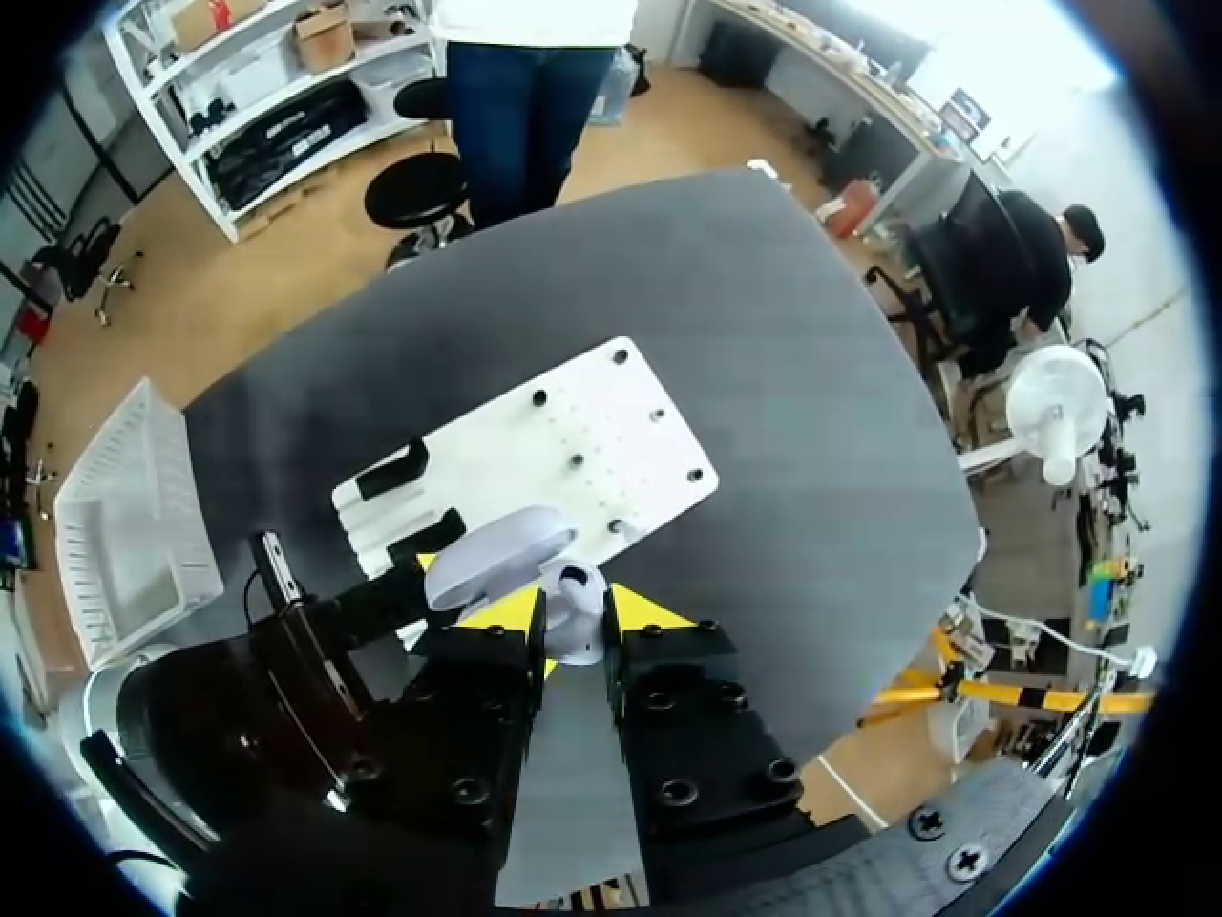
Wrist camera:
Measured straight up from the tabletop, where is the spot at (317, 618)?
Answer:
~19.2 cm.
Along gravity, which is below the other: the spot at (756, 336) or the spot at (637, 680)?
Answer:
The spot at (756, 336).
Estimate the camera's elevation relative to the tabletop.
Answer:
~32.6 cm.
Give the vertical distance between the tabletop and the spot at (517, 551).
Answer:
~21.2 cm.
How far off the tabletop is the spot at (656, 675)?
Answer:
~24.1 cm.
